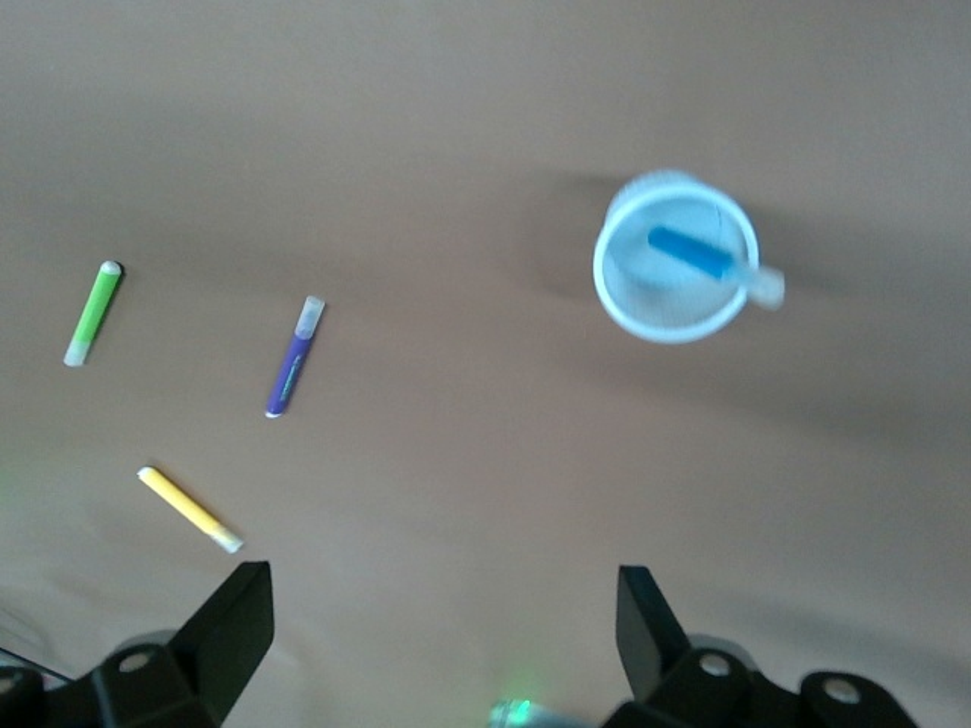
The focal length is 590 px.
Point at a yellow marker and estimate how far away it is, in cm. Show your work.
Location: (149, 476)
Opposite edges: (142, 469), (237, 548)
Apparent span = sqrt((237 - 142)**2 + (548 - 469)**2) = 124 px
True span ~ 13.3 cm
Depth = focal length * true span / apparent span = 590 * 13.3 / 124 = 63.3 cm
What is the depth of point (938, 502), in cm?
46.1
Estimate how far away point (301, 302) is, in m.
0.505
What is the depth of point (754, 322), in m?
0.432
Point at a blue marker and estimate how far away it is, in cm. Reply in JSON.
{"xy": [311, 311], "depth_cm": 50.0}
